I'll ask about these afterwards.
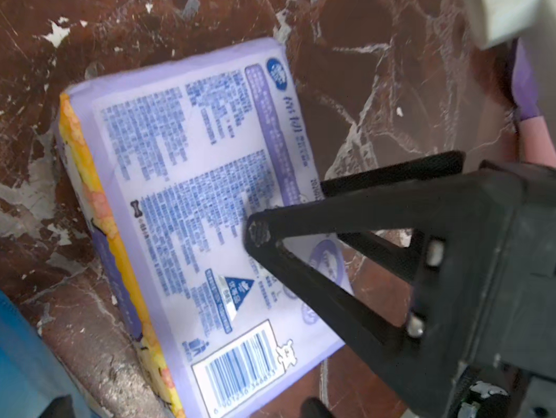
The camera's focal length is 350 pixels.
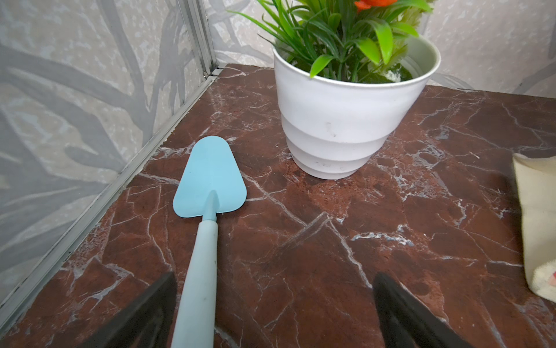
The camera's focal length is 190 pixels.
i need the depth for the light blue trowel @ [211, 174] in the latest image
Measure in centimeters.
That's 21.1 cm.
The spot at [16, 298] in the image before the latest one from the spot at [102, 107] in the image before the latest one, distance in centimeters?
Looks like 9.4 cm.
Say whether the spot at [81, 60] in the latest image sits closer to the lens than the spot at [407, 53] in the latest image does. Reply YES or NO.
NO
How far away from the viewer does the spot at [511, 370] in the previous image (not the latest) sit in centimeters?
Approximately 11.9 cm.
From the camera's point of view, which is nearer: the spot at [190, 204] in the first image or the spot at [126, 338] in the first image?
The spot at [190, 204] in the first image, by the look of it.
